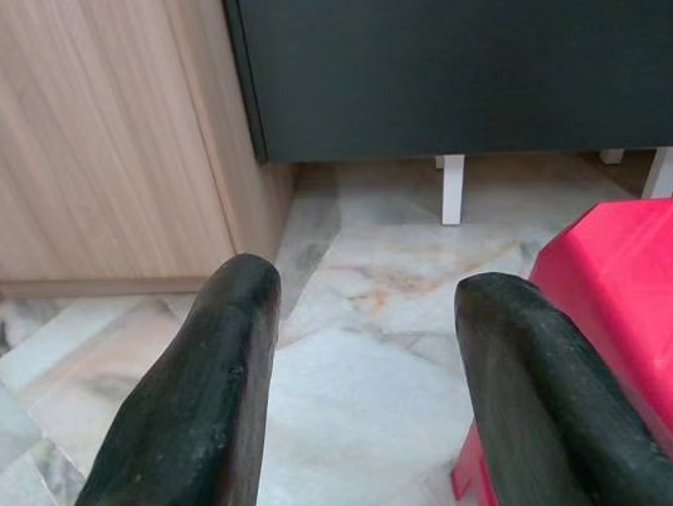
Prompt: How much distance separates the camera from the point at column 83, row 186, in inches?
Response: 31.8 in

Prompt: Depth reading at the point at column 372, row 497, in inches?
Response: 26.2 in

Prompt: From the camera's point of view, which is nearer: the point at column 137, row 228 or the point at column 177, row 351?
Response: The point at column 177, row 351

